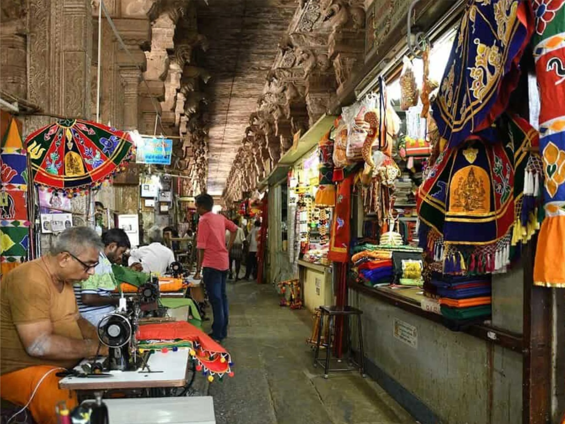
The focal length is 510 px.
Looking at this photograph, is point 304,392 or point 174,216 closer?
point 304,392

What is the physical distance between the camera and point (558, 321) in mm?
2674

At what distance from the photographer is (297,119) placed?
12.6 metres

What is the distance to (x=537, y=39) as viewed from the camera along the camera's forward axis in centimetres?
243

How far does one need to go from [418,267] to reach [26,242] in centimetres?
381

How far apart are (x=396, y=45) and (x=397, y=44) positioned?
0.10ft

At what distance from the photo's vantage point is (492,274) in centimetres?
318

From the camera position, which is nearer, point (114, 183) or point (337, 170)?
point (337, 170)

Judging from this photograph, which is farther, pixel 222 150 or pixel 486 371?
pixel 222 150

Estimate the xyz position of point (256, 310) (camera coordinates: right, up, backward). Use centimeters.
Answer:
(-51, -196, -1016)

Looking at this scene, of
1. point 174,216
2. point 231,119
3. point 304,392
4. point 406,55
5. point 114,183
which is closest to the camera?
point 406,55

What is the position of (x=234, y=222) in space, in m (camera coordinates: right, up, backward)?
(-3.11, -0.67, -33.22)

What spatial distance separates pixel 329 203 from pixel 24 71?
12.7 ft

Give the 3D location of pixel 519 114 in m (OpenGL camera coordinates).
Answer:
(1.29, 0.53, -2.80)

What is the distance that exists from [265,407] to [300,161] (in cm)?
735

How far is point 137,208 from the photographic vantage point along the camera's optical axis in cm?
1068

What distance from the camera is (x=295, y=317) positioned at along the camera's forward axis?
30.8ft

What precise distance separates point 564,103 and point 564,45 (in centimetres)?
26

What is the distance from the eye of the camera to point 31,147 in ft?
14.8

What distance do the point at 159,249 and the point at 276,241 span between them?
698cm

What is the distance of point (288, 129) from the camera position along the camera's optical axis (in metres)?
14.0

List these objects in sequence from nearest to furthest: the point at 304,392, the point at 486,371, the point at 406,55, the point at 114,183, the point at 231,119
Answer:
the point at 486,371
the point at 406,55
the point at 304,392
the point at 114,183
the point at 231,119

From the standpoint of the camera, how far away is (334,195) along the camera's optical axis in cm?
668
